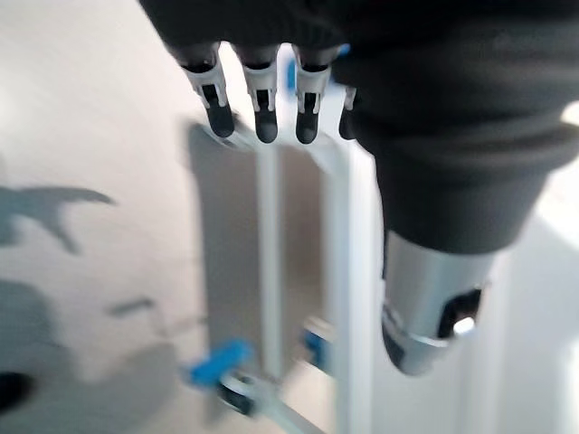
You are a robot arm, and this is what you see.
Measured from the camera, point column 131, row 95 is 55.8 cm away.
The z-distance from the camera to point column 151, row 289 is 61.8 cm.
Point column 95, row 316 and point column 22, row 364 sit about 13.2 cm from each other.
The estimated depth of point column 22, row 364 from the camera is 50.1 cm.
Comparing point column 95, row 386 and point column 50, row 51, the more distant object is point column 95, row 386.
